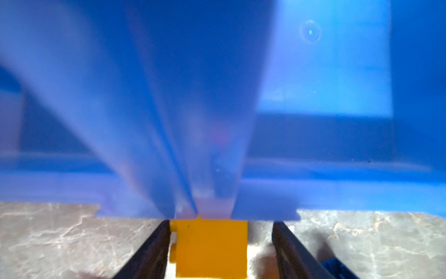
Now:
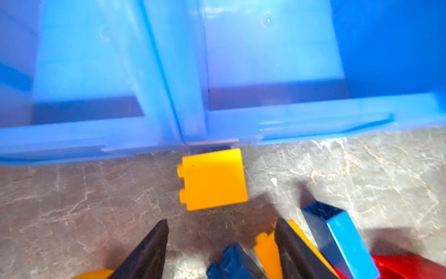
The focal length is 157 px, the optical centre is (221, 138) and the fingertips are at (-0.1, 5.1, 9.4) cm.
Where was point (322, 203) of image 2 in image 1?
[343, 263]
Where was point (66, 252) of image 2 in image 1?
[57, 278]
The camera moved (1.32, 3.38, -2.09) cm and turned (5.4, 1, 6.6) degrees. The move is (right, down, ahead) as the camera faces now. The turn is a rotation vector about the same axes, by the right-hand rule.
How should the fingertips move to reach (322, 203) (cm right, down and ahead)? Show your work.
Same point in image 1: (343, 263)
Lens distortion: small
Without the rotation = (343, 263) rotated by (-5.4, -1, -6.6) degrees = (363, 271)
Disparity in y = 271 − 203 = 68 px
Pixels from centre = 271 − 138 = 133 px
Depth = (focal length × move down − pixels from centre × move ahead) ÷ disparity = (157 × 3.38 − 133 × (-2.09)) ÷ 68 = (530.66 − (-277.97)) ÷ 68 = 808.63 ÷ 68 = 11.9 cm
Right of the camera ≈ 7.7 cm
Down from the camera ≈ 4.6 cm
Offset = (right, down, depth) − fingertips = (7.7, 4.6, 11.9) − (-0.1, 5.1, 9.4) = (7.8, -0.5, 2.5) cm
Is that point where the fingertips would close? no
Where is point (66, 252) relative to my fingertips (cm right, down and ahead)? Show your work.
Same point in image 1: (57, 278)
Lens distortion: small
Without the rotation = (57, 278) rotated by (-5.4, -1, -6.6) degrees = (54, 332)
Disparity in y = 332 − 252 = 80 px
Pixels from centre = 332 − 138 = 194 px
Depth = (focal length × move down − pixels from centre × move ahead) ÷ disparity = (157 × 3.38 − 194 × (-2.09)) ÷ 80 = (530.66 − (-405.46)) ÷ 80 = 936.12 ÷ 80 = 11.7 cm
Right of the camera ≈ -11.6 cm
Down from the camera ≈ 8.0 cm
Offset = (right, down, depth) − fingertips = (-11.6, 8.0, 11.7) − (-0.1, 5.1, 9.4) = (-11.5, 2.9, 2.3) cm
Is that point where the fingertips would close? no
